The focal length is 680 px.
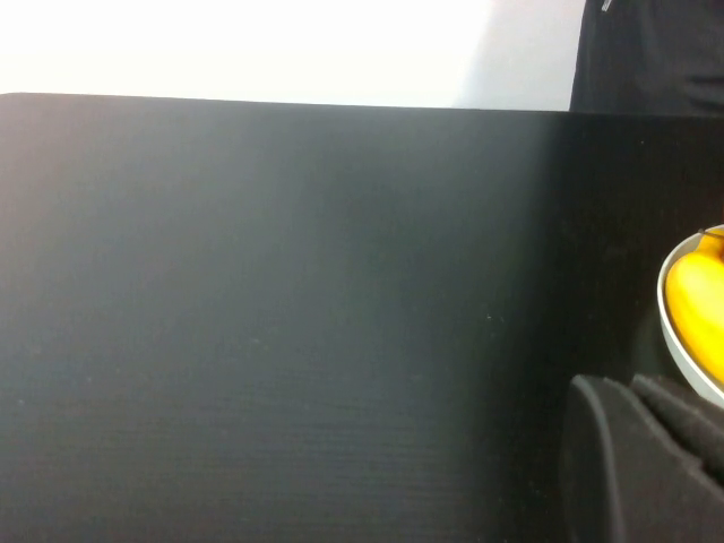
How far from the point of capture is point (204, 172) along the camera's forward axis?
51.5 cm

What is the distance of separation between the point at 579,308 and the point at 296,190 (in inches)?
8.45

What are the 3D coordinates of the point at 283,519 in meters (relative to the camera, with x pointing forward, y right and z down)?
(0.298, -0.032, 0.101)

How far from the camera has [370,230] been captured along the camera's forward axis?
0.46 metres

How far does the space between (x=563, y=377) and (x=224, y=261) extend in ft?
0.71

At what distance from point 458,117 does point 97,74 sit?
15.93 inches

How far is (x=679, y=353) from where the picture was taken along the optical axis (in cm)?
34.2

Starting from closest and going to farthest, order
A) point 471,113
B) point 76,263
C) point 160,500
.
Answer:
1. point 160,500
2. point 76,263
3. point 471,113

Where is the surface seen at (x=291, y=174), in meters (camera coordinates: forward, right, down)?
(0.512, -0.050, -0.084)

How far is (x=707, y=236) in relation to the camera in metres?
0.41

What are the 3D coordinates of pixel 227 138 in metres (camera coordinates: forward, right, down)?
(0.554, -0.105, -0.120)

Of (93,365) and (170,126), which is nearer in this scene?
(93,365)

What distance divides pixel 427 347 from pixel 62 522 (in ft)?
0.64

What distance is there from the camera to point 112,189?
1.633 feet

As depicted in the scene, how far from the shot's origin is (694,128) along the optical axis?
56.2 centimetres

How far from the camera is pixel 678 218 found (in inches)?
18.30

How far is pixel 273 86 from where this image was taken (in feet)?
2.42

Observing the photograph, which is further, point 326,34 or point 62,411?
point 326,34

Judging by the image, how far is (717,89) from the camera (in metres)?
0.60

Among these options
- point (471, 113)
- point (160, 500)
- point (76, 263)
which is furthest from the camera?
point (471, 113)

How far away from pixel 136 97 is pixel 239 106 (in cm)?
9.6

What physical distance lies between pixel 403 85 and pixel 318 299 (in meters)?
0.40
